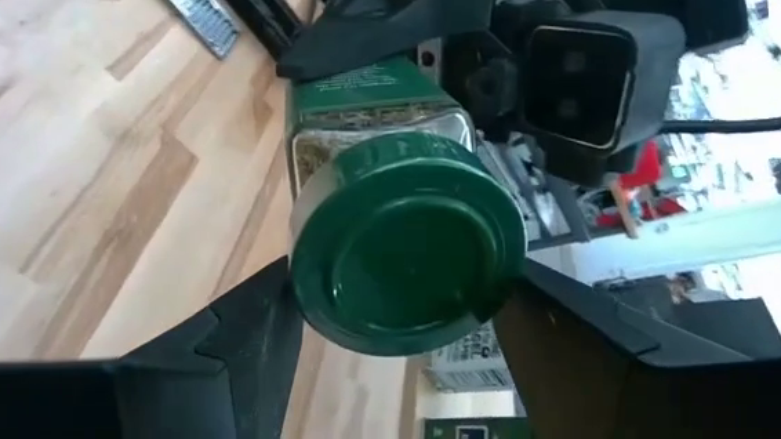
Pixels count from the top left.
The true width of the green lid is 4.3 cm.
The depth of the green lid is 8.4 cm.
